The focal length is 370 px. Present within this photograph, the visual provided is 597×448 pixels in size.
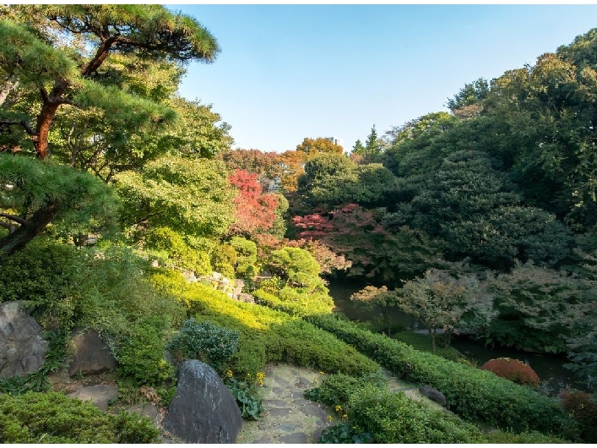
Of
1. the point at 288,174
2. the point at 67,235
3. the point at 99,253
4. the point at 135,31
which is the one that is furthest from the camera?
the point at 288,174

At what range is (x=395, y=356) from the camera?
24.3 feet

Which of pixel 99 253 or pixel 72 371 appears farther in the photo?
pixel 99 253

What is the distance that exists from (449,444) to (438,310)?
648 centimetres

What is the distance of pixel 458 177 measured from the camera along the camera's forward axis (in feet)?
49.7

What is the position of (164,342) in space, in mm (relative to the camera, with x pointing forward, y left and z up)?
(4897, 1757, -1554)

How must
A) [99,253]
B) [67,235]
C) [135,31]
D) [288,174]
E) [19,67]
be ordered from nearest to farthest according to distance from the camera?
[19,67] < [135,31] < [99,253] < [67,235] < [288,174]

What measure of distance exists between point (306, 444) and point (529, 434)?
3316 millimetres

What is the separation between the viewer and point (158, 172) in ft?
25.5

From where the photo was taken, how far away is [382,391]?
176 inches

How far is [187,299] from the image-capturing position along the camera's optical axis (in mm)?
7349

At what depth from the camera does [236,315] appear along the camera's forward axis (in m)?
7.23

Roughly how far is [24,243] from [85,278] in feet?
2.87

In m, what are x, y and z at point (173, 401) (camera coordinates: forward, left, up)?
(4.15, 1.39, -1.97)

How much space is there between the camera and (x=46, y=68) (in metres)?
3.76

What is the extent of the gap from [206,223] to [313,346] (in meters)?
3.58

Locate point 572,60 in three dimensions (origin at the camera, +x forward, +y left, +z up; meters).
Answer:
(13.54, -9.97, 5.95)

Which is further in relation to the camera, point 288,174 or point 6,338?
point 288,174

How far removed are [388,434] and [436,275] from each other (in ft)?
26.8

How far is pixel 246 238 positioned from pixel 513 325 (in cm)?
960

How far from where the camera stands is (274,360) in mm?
6538

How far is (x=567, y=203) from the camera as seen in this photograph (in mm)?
13444

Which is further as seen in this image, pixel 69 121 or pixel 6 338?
pixel 69 121
